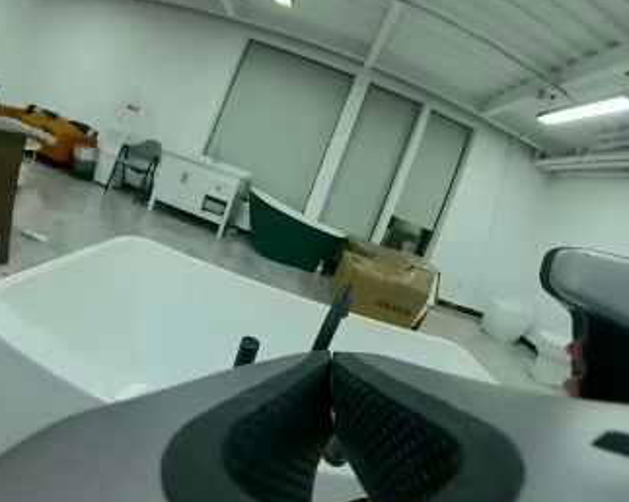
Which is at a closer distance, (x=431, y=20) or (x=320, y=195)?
(x=431, y=20)

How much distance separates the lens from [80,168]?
3148 millimetres

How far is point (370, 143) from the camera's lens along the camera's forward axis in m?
3.737

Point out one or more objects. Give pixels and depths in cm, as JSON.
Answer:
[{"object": "spout", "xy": [328, 318], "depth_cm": 46.3}, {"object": "tub", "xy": [100, 306], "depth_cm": 84.2}]

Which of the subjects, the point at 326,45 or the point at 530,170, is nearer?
the point at 326,45

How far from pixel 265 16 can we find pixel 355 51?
1.255 meters

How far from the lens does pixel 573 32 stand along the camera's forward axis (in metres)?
1.427

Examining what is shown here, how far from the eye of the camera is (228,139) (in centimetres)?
368.9

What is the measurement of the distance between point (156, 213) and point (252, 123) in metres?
1.676

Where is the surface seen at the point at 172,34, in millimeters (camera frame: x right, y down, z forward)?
(-2043, -2950, 3235)

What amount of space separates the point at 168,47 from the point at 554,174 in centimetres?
614.3

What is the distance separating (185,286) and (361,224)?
315.8 centimetres

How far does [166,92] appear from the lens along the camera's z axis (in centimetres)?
344.7

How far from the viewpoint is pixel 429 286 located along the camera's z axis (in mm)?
2565

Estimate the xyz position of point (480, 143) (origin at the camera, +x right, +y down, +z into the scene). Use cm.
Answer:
(239.4, -152.0, 368.8)

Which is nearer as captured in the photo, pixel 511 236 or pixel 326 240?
pixel 326 240

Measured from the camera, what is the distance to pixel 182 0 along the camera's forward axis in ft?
9.636

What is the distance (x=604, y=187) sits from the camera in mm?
2791
